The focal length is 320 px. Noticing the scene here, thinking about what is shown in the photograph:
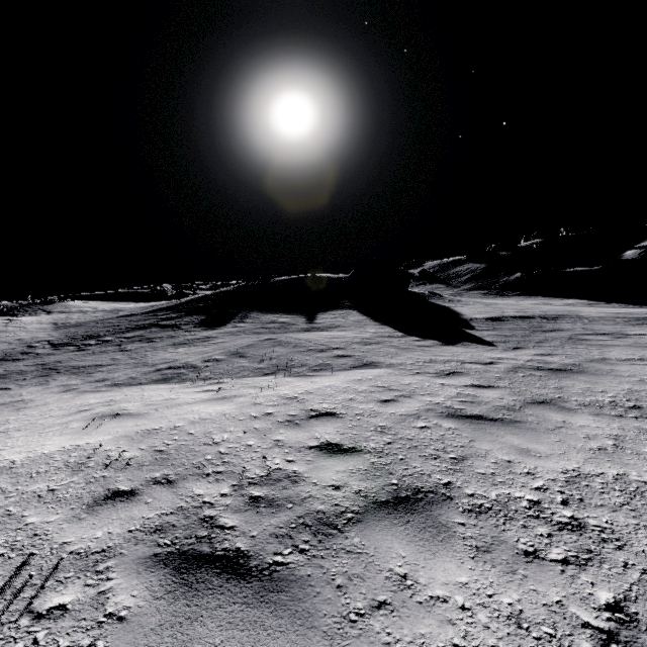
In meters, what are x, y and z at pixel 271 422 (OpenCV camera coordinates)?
(-0.77, 1.46, 4.79)

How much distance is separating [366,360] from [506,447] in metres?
5.22

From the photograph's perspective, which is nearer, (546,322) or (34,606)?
(34,606)

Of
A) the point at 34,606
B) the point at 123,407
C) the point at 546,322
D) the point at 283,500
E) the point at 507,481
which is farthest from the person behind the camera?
the point at 546,322

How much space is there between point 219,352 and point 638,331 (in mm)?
15499

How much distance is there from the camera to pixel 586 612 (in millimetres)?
2033

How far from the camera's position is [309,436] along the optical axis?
14.4ft

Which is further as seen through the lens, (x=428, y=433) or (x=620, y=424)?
(x=620, y=424)

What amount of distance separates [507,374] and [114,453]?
7.72 m

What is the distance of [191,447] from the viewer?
403 cm

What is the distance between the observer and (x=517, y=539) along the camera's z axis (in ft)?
8.65

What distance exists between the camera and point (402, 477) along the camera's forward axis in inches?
137

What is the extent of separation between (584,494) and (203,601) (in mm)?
3537

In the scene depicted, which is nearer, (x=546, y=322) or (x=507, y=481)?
(x=507, y=481)

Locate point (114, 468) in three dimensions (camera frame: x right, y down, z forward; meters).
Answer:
(-2.29, 1.59, 3.55)

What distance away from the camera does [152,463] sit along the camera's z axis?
12.0 ft

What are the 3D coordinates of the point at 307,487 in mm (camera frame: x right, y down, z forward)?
(-159, 1666, 3281)

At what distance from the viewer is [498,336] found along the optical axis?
1262 cm

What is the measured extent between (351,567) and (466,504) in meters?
1.35

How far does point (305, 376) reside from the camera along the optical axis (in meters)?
8.11

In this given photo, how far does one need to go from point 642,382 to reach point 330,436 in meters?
6.86

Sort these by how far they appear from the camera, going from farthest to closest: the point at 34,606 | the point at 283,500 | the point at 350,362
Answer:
the point at 350,362
the point at 283,500
the point at 34,606

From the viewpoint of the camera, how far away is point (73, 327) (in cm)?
2469
